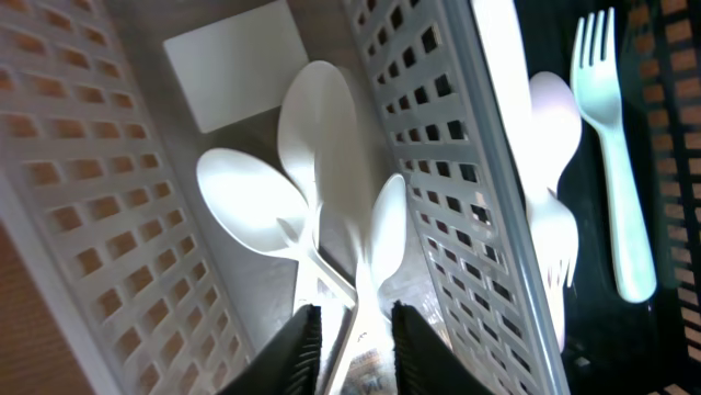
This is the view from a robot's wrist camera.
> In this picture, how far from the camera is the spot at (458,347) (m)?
0.190 meters
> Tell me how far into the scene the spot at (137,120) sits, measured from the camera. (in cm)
15.2 centimeters
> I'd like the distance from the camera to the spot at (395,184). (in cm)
17.8 centimeters
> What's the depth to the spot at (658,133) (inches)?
6.6 inches
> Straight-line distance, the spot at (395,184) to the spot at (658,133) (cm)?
12.7 centimeters
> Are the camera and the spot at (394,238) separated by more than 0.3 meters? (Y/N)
N
